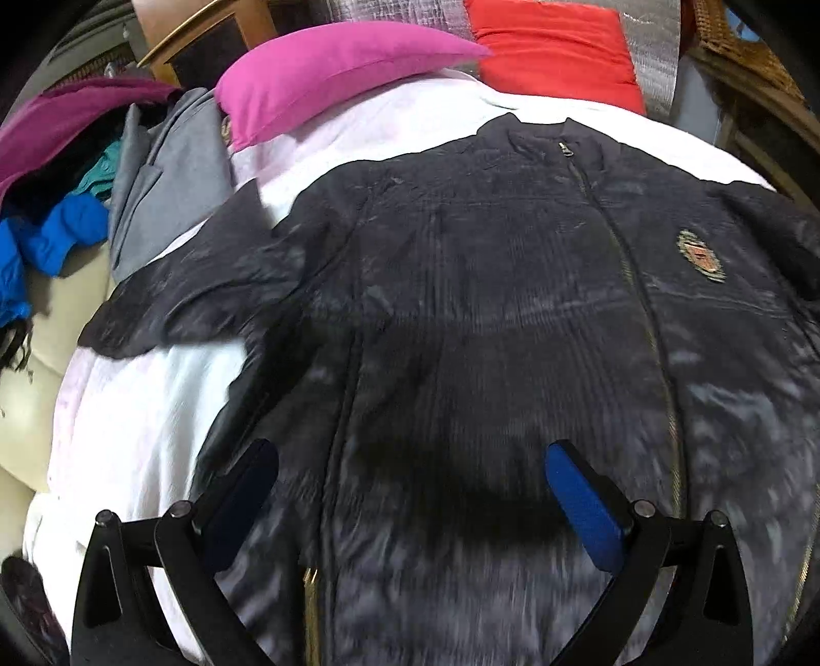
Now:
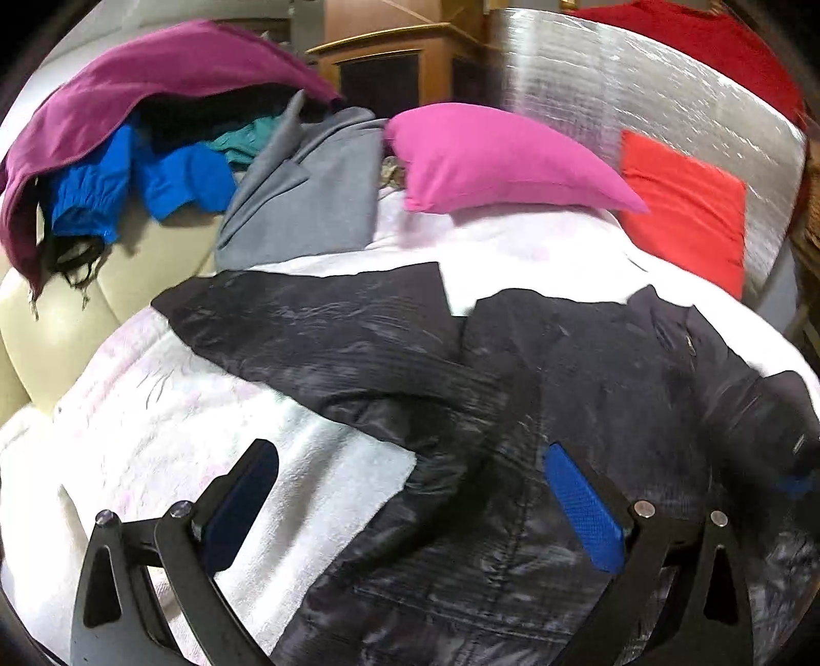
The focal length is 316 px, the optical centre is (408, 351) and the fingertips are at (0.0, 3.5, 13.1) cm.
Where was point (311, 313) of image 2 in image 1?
[173, 275]
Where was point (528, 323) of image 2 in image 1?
[353, 189]
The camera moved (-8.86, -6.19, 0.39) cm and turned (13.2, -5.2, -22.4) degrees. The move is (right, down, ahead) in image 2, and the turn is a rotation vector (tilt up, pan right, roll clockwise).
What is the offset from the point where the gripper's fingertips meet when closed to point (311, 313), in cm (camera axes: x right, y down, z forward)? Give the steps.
Same point in image 1: (173, 275)
Lens distortion: too large to triangulate
Estimated depth ≈ 28.6 cm
Right of the camera ≈ -9.1 cm
Down from the camera ≈ -3.6 cm
From the fingertips = (right, down, depth) - fingertips = (-9.1, -3.6, 28.6) - (0.0, 3.5, 13.1) = (-9.1, -7.1, 15.5) cm
Between the fingers? no
